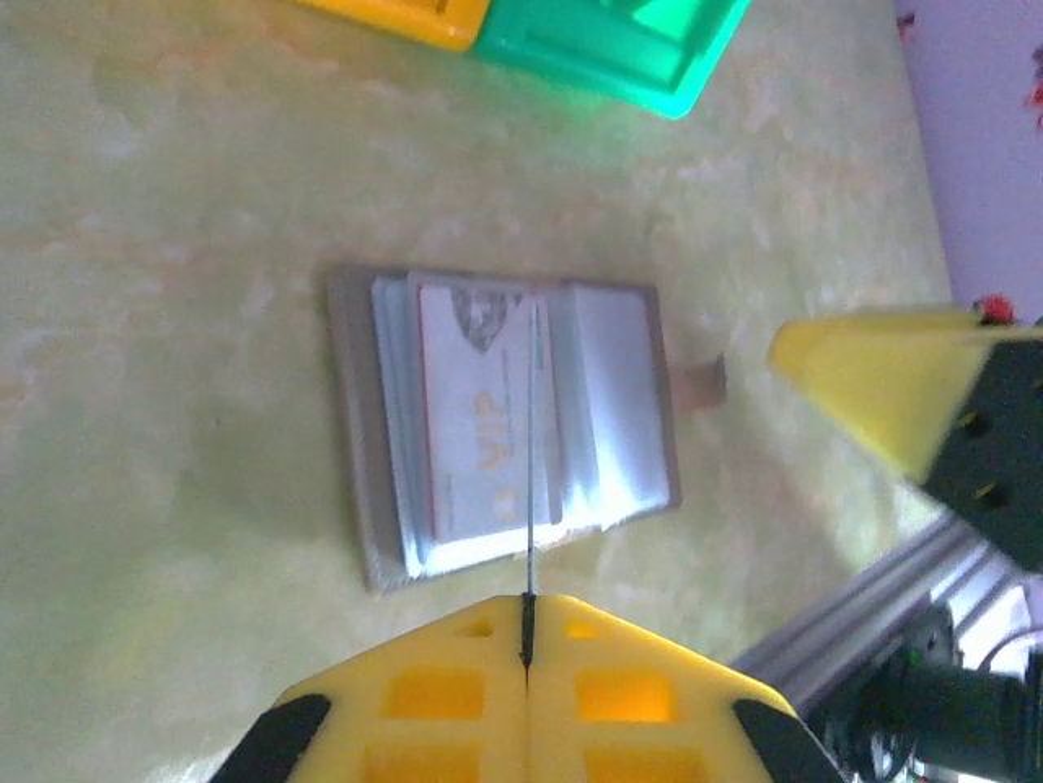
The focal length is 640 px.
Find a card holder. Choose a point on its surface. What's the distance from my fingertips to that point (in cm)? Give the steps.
Where the fingertips would meet: pixel (528, 591), depth ~ 9.5 cm
Card holder: pixel (603, 468), depth ~ 25.9 cm
Ahead = object depth - fingertip depth = 25.9 - 9.5 = 16.4 cm
Right of the fingertips ~ 3.2 cm
Down from the fingertips ~ 0.2 cm
Total distance = sqrt(ahead**2 + right**2 + down**2) = sqrt(16.4**2 + 3.2**2 + 0.2**2) = 16.7 cm
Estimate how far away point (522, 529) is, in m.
0.227
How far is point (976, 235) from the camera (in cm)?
59.8
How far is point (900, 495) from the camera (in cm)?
45.7
